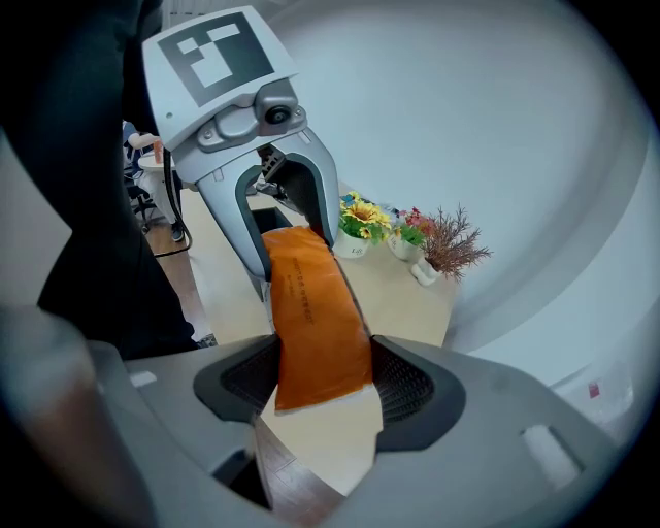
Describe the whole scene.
A robot arm's gripper and the gripper nearest the camera are both at an orange packet above a pale tabletop. Potted flowers and a reddish-brown branching plant stand on the table, with a curved white wall behind them. Someone in dark clothing is at the left, and part of another person can be seen in the background.

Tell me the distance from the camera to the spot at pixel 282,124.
0.093 m

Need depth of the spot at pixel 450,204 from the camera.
0.665 m

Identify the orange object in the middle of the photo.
It is a flat orange packet with some dark printing on it.

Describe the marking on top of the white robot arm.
A black-and-white square-patterned marker

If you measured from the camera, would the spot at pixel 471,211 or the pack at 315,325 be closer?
the pack at 315,325

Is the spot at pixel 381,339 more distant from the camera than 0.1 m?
no

